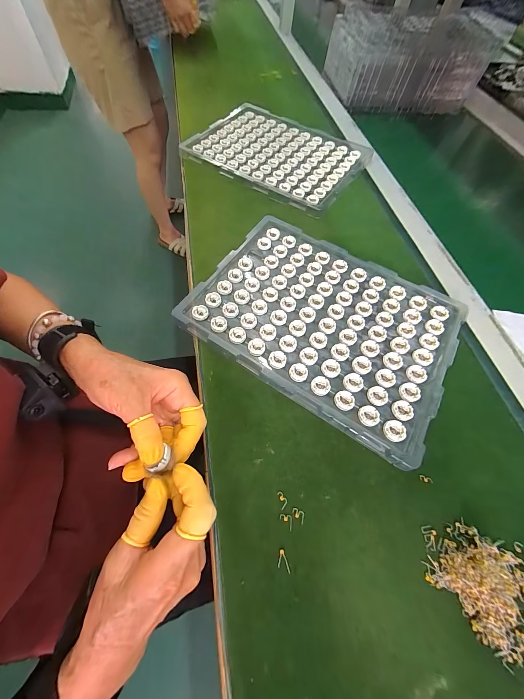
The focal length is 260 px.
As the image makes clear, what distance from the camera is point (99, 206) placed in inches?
53.34

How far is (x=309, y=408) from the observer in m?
0.32

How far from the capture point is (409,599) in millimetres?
261

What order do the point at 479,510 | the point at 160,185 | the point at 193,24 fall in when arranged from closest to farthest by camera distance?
1. the point at 479,510
2. the point at 193,24
3. the point at 160,185

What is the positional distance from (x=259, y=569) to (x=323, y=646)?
0.243 feet

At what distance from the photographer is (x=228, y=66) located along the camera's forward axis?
73.6cm

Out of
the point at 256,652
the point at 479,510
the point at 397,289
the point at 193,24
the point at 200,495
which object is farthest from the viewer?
the point at 193,24

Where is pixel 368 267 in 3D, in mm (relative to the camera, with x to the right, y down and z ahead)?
(167, -134, 415)

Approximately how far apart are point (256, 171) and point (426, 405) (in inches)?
20.09

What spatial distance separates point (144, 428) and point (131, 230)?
153.6 cm

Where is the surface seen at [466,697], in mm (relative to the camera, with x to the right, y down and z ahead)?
(163, 278, 235)

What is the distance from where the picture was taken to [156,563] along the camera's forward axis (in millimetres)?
171

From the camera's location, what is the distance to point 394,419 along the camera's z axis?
1.053 ft

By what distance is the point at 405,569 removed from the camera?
270 millimetres

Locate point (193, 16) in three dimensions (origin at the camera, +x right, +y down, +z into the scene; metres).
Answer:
(-0.202, -0.973, 0.690)

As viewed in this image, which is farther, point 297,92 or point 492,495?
point 297,92

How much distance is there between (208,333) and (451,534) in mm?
339

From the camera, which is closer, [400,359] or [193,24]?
[400,359]

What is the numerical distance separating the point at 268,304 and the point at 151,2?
3.273 ft

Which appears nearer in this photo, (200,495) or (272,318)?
(200,495)

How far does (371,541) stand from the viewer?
277mm

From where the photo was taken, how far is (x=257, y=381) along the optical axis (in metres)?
0.33
